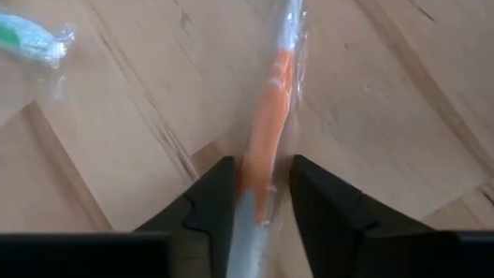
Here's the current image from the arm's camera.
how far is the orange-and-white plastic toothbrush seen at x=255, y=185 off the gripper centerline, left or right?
left: 0.5 cm
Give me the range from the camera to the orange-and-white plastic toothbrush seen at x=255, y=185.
9.7 cm
